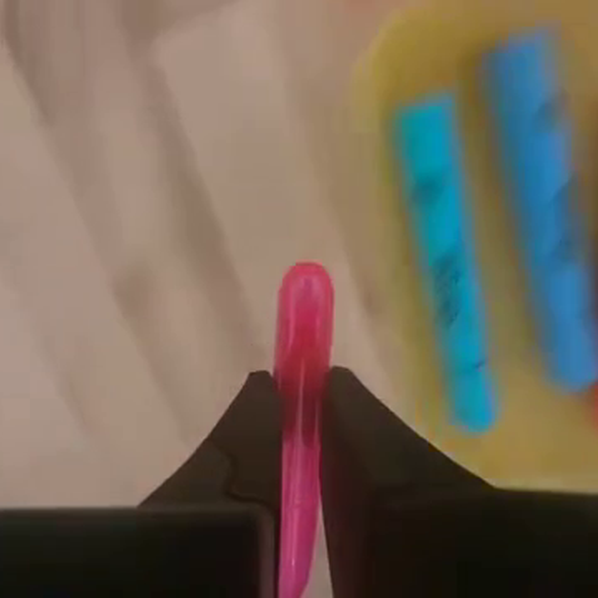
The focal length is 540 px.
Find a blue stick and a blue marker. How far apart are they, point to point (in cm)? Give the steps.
Blue stick: at (520, 68), depth: about 16.2 cm
Blue marker: at (429, 147), depth: about 17.1 cm
Offset in the image plane: about 3.3 cm
Depth offset = 17.1 - 16.2 = 0.9 cm
Straight-line distance = sqrt(offset in the image plane^2 + depth offset^2) = sqrt(3.3^2 + 0.9^2) = 3.4 cm
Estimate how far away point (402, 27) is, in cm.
17.5
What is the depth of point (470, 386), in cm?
19.2
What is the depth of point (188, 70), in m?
0.191
